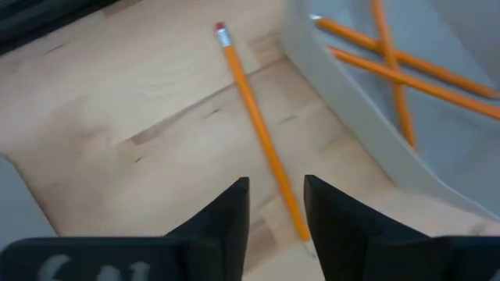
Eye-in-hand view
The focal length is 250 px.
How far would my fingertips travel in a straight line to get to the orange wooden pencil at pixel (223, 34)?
5.3 in.

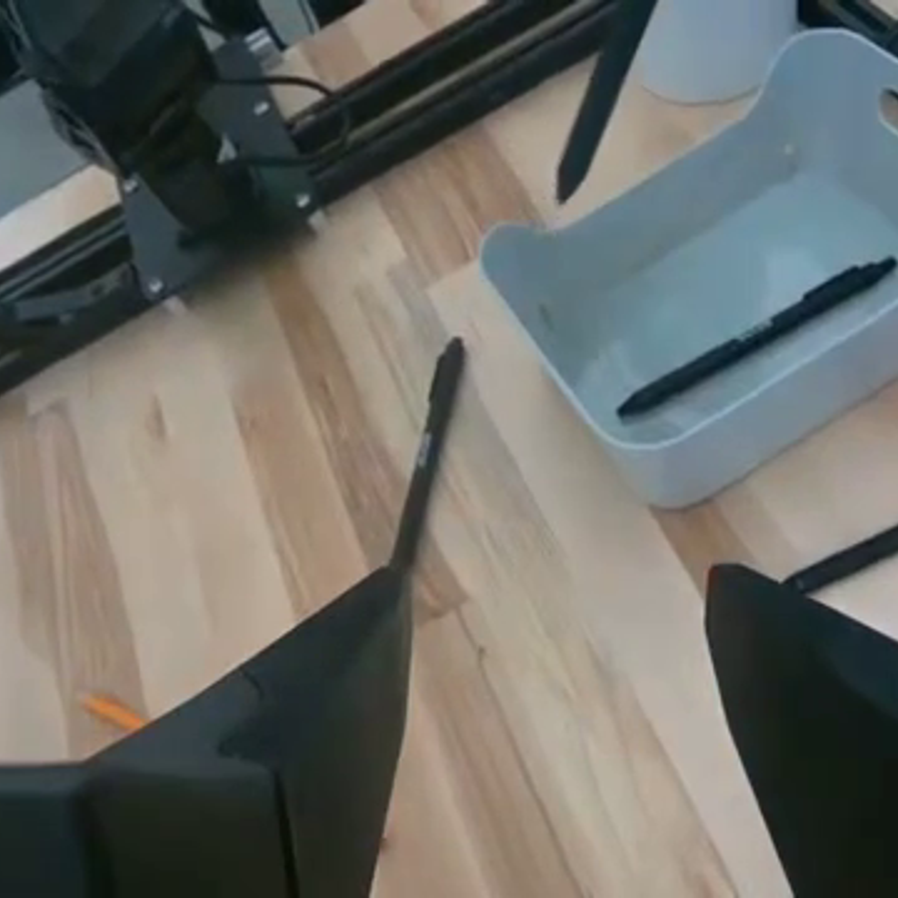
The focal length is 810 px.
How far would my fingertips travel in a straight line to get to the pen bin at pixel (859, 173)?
14.3 in.

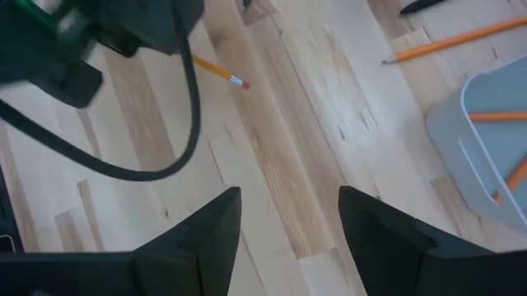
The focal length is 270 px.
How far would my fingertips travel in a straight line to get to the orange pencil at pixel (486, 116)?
9.9 in.

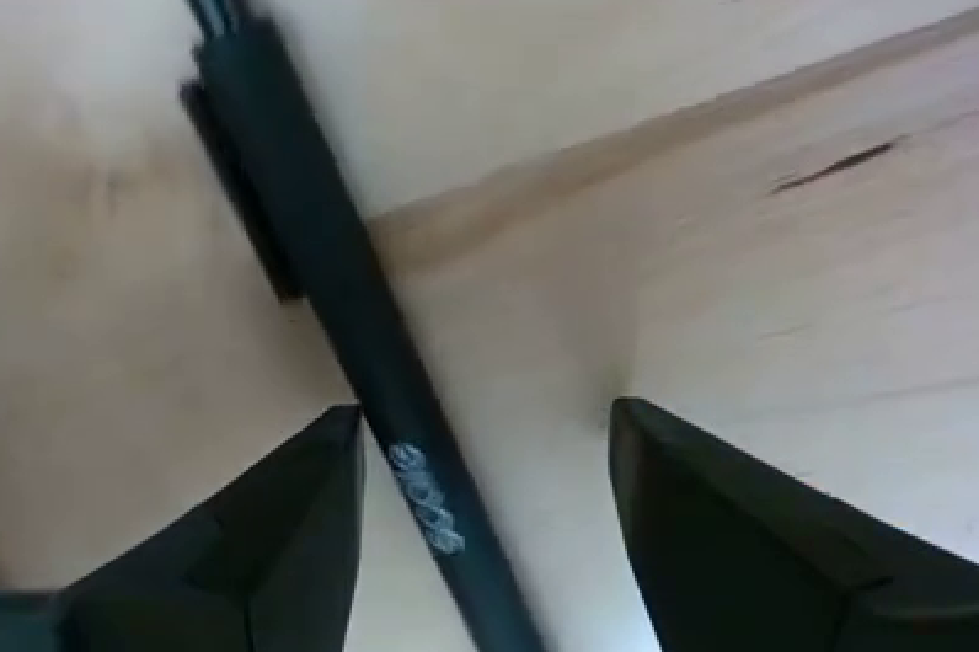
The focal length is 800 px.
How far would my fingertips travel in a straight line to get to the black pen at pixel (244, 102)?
2.1 in.

